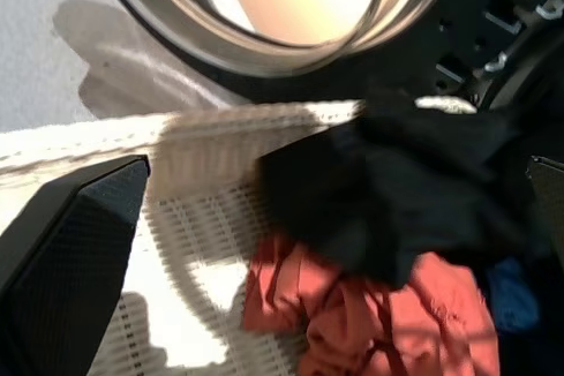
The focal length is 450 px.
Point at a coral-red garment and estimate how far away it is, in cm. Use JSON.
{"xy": [421, 340], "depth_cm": 24.6}
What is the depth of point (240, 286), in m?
0.288
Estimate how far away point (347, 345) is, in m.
0.254
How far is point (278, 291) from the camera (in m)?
0.273
